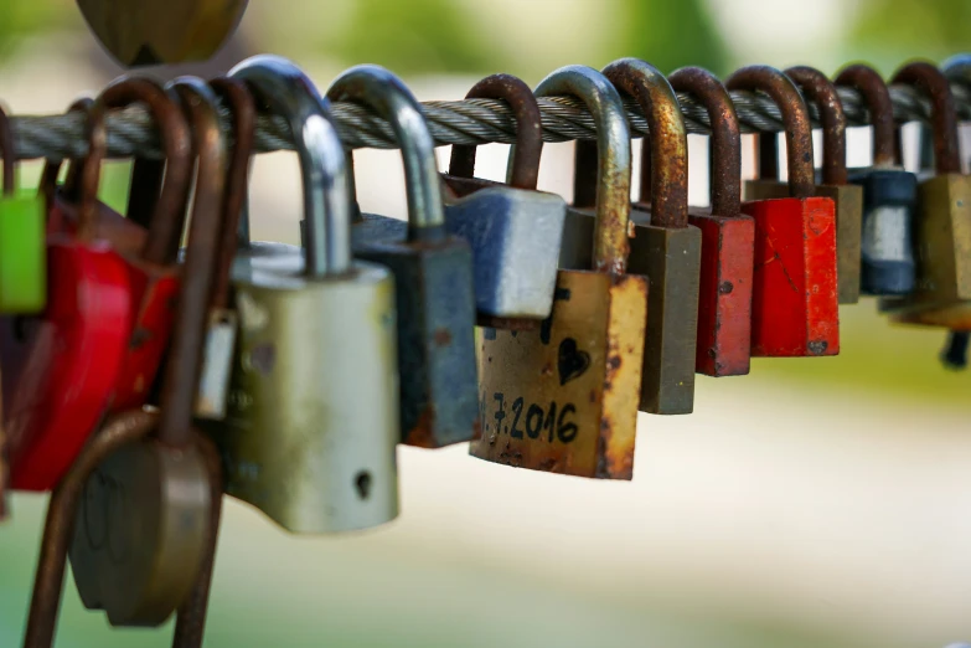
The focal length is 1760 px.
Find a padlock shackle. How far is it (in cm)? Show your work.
Position in the image: (195, 263)
Edge pixels: (177, 445), (207, 85)
Apparent size = √((207 − 177)² + (445 − 85)²) = 361 px
Physical size ≈ 5.5 cm
Depth = focal length × physical size / apparent size = 1760 × 5.5 / 361 = 26.8 cm
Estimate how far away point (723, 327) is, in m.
0.340
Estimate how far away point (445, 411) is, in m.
0.286
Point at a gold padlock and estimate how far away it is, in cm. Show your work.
Position in the image: (582, 334)
Edge pixels: (556, 472), (611, 85)
Apparent size = √((611 − 556)² + (472 − 85)²) = 391 px
Physical size ≈ 7.2 cm
Depth = focal length × physical size / apparent size = 1760 × 7.2 / 391 = 32.4 cm
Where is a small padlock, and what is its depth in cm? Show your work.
Position in the image: (168, 464)
Edge pixels: (127, 625), (212, 92)
Apparent size = √((212 − 127)² + (625 − 92)²) = 540 px
Physical size ≈ 8.3 cm
Depth = focal length × physical size / apparent size = 1760 × 8.3 / 540 = 27.1 cm
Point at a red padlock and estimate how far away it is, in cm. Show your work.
Position in the image: (721, 236)
Edge pixels: (713, 75), (728, 375)
Apparent size = √((728 − 713)² + (375 − 75)²) = 300 px
Physical size ≈ 5.8 cm
Depth = focal length × physical size / apparent size = 1760 × 5.8 / 300 = 34.0 cm
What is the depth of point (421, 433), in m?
0.287
